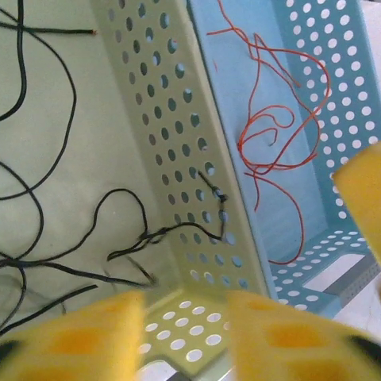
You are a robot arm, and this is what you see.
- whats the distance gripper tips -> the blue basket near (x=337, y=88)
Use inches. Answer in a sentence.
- The gap between the jaw tips and the blue basket near (x=337, y=88) is about 12.1 inches.
